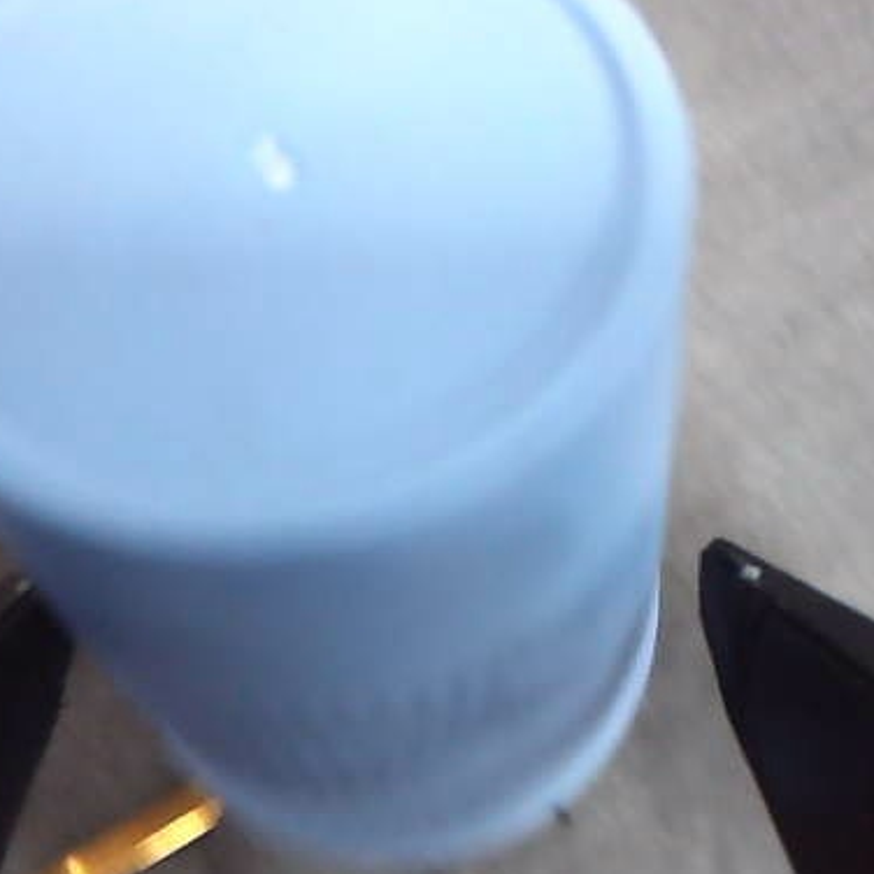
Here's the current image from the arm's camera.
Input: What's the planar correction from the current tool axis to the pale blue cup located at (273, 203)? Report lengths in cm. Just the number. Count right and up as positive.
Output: [-1.0, 5.4]
